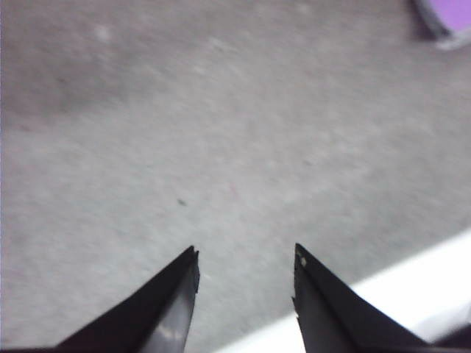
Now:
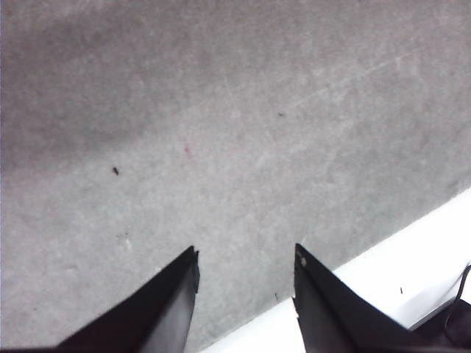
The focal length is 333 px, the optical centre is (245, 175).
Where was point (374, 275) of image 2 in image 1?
[384, 295]
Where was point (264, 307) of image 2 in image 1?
[286, 312]
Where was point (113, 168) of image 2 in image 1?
[180, 200]
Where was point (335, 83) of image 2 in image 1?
[354, 139]
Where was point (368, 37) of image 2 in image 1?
[384, 103]
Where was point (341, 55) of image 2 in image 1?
[360, 118]
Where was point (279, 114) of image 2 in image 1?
[306, 163]
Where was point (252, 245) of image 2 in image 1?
[279, 263]
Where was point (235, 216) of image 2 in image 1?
[266, 239]
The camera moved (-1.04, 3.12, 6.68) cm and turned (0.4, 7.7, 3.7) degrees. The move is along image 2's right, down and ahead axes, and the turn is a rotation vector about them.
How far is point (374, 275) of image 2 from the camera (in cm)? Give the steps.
In image 1: (384, 295)
Lens distortion: small
With the camera's turn undone = (384, 295) rotated by (-0.4, -7.7, -3.7) degrees = (341, 285)
Parallax in x = 341 - 374 = -33 px
Pixels from centre = 341 - 245 = 96 px
Depth = (focal length * move right - pixels from centre * move ahead) / parallax = (333 * (-1.04) - 96 * 6.68) / (-33) = (-346.32 - 641.28) / (-33) = -987.6 / (-33) = 29.9 cm
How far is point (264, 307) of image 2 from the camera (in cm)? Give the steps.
In image 1: (286, 312)
Lens distortion: small
With the camera's turn undone = (286, 312) rotated by (-0.4, -7.7, -3.7) degrees = (250, 312)
Parallax in x = 250 - 264 = -14 px
Pixels from centre = 250 - 245 = 5 px
Depth = (focal length * move right - pixels from centre * move ahead) / parallax = (333 * (-1.04) - 5 * 6.68) / (-14) = (-346.32 - 33.4) / (-14) = -379.72 / (-14) = 27.1 cm
